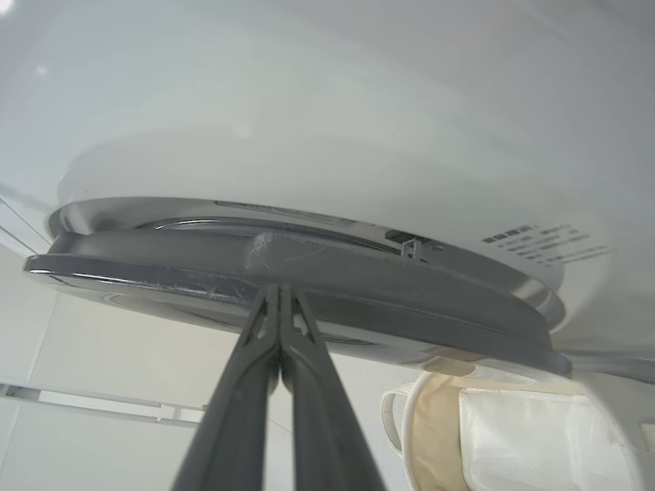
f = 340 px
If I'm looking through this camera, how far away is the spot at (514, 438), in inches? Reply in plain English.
In this image, the depth of the spot at (514, 438) is roughly 20.3 in.
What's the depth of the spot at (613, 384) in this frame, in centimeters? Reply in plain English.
In camera coordinates, the spot at (613, 384) has a depth of 38.8 cm.
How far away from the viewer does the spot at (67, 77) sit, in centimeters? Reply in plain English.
Relative to the camera, the spot at (67, 77) sits at a depth of 9.6 cm.
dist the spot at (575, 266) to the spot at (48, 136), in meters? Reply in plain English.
The distance of the spot at (575, 266) from the spot at (48, 136) is about 0.254 m.
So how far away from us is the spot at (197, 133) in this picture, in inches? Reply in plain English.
The spot at (197, 133) has a depth from the camera of 4.6 in.
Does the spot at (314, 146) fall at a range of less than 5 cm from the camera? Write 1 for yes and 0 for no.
0
